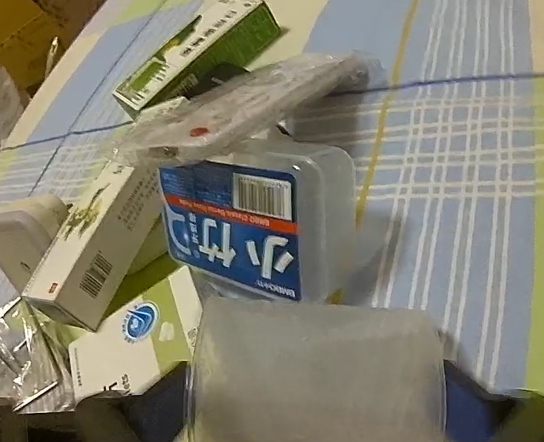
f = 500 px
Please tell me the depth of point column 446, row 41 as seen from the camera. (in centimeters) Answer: 25.7
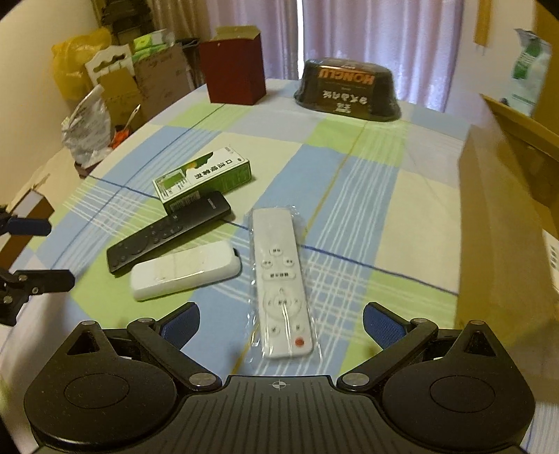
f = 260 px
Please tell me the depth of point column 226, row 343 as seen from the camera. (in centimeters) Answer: 19.8
